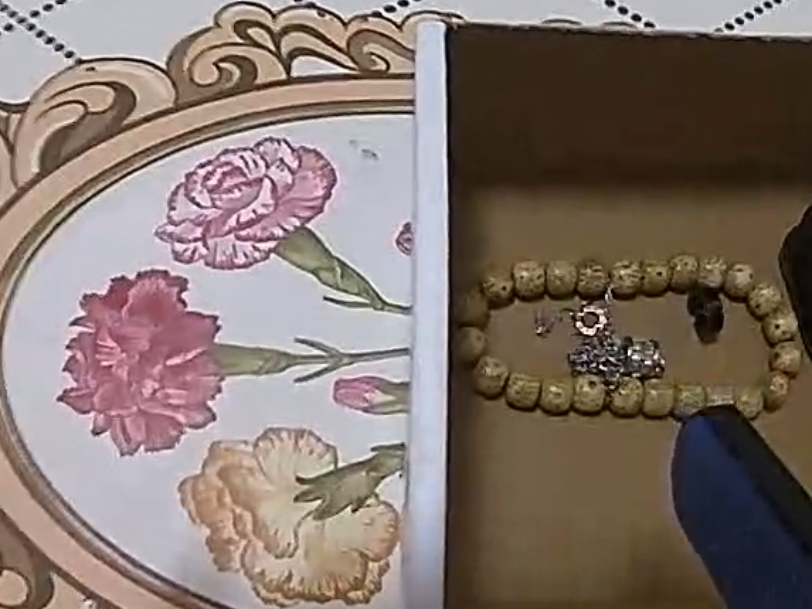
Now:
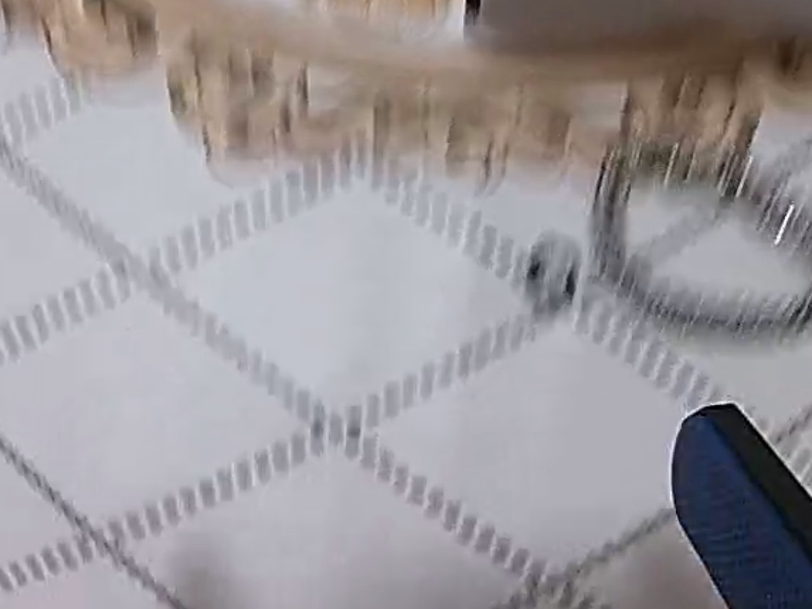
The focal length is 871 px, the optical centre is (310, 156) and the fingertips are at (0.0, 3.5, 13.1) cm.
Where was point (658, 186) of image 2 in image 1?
out of view
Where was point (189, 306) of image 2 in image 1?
out of view
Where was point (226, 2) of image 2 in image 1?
[127, 567]
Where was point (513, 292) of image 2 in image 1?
out of view
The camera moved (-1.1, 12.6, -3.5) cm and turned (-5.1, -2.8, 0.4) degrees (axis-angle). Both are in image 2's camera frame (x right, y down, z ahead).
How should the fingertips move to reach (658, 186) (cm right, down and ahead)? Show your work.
In image 1: out of view, so can't triangulate
Depth by eye ≈ 20.7 cm
Right of the camera ≈ 8.8 cm
Down from the camera ≈ 0.8 cm
Offset = (right, down, depth) − fingertips = (8.8, 0.8, 20.7) − (0.0, 3.5, 13.1) = (8.8, -2.7, 7.6) cm
Would closing now pinch that exact spot? no
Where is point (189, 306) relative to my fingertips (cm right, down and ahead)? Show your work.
In image 1: out of view, so can't triangulate
Depth by eye ≈ 20.8 cm
Right of the camera = (x − centre x) × depth ÷ focal length = (189 − 310) × 20.8 ÷ 871 = -2.9 cm
Down from the camera = (y − centre y) × depth ÷ focal length = (306 − 156) × 20.8 ÷ 871 = 3.6 cm
Offset = (right, down, depth) − fingertips = (-2.9, 3.6, 20.8) − (0.0, 3.5, 13.1) = (-2.9, 0.1, 7.7) cm
Would closing now pinch that exact spot? no
